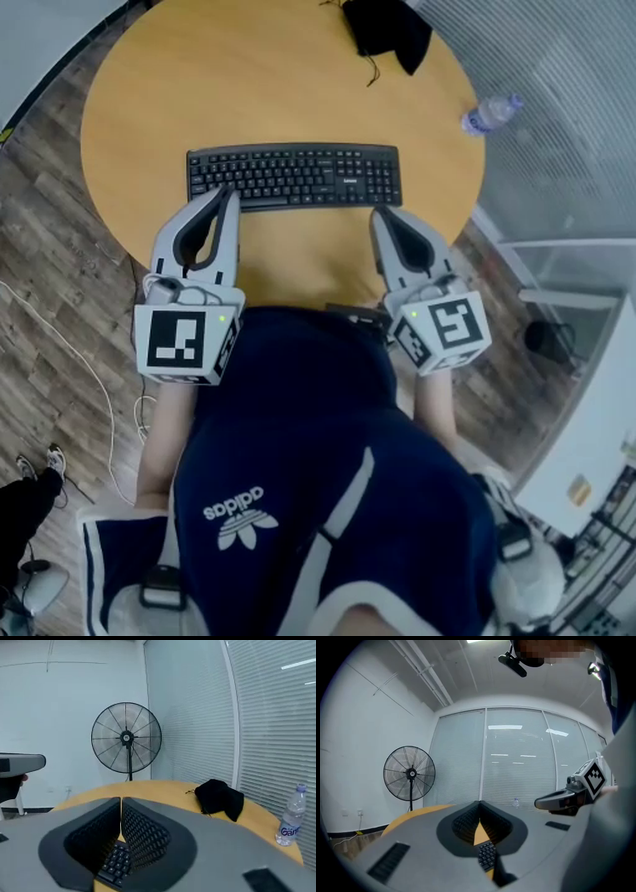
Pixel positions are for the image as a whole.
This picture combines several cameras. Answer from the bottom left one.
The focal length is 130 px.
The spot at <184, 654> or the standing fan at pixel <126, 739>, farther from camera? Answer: The standing fan at pixel <126, 739>.
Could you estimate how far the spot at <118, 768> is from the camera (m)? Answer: 1.352 m.
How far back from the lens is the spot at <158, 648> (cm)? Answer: 105.5 cm.
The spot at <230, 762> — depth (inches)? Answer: 31.9 in.
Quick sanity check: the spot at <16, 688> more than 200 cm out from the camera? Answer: Nope.
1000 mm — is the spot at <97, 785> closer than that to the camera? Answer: Nope.
